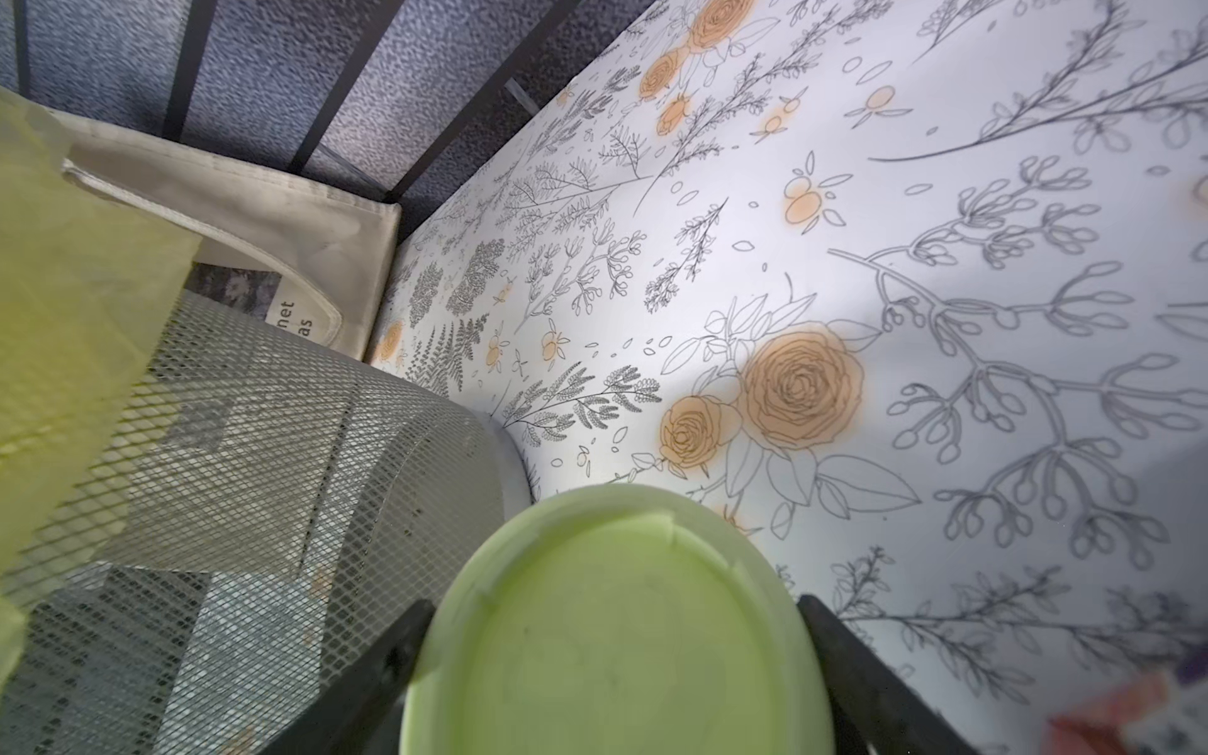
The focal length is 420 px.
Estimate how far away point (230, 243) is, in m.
0.380
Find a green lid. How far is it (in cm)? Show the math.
Position in the image: (618, 635)
Opposite edges: (433, 619), (801, 619)
Apparent size = 801 − 433 = 368 px
Actual size ≈ 7.0 cm
Depth = focal length × actual size ÷ apparent size = 420 × 7.0 ÷ 368 = 8.0 cm
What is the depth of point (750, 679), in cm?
7.7
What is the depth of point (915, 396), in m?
0.118
